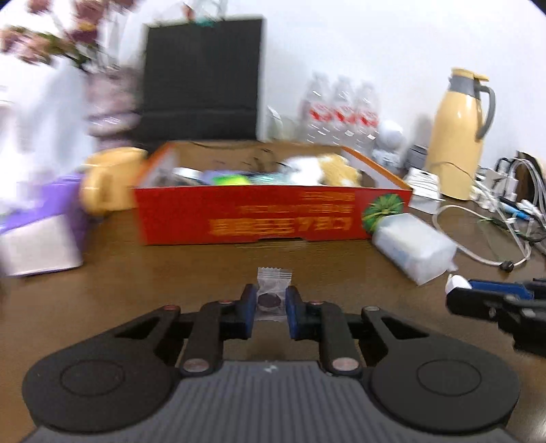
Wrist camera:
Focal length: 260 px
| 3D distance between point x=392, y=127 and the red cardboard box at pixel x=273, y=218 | 48 cm. |
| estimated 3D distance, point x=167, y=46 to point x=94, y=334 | 50 cm. |
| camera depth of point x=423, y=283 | 23 cm. |
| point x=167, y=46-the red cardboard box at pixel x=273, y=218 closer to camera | The red cardboard box at pixel x=273, y=218. |
